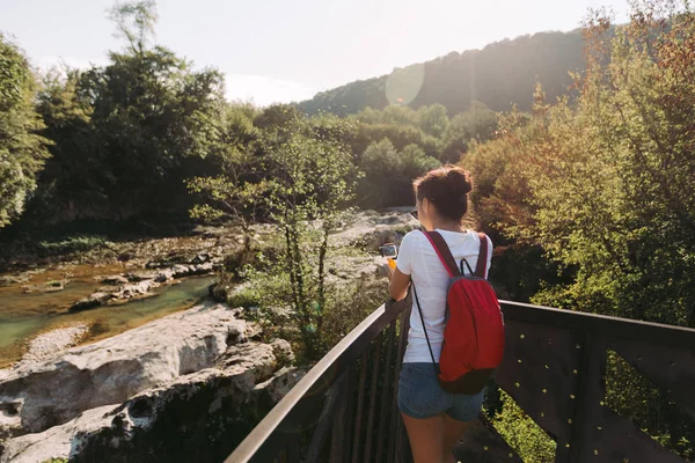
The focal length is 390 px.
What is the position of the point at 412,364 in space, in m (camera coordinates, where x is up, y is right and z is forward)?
(-0.69, 0.34, 2.03)

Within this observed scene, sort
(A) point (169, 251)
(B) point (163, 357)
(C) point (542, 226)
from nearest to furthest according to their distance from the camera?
(B) point (163, 357), (C) point (542, 226), (A) point (169, 251)

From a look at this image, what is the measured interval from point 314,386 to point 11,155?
23154mm

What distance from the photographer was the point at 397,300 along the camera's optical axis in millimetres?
2299

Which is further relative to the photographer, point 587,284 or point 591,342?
point 587,284

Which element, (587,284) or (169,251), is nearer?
(587,284)

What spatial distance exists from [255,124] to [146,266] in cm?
2845

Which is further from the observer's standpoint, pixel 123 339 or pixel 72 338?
pixel 72 338

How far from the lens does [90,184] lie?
91.9 ft

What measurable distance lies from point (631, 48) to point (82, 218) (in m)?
31.4

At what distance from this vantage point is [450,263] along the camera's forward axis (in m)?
1.93

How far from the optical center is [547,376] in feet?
7.48

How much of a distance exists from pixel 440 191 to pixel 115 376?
8.24 metres

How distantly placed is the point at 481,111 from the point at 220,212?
5251 centimetres

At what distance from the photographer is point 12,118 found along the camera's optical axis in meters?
18.2

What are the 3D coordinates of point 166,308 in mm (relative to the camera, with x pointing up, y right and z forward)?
(-2605, -6131, 13188)

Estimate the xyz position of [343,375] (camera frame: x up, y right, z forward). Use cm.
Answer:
(-65, -2, 175)

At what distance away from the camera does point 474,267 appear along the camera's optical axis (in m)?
1.99

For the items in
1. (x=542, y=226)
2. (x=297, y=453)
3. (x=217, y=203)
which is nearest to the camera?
(x=297, y=453)

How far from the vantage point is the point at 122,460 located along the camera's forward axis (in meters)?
5.73

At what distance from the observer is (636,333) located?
6.32ft

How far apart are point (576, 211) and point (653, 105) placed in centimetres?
249

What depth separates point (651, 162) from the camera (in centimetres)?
757
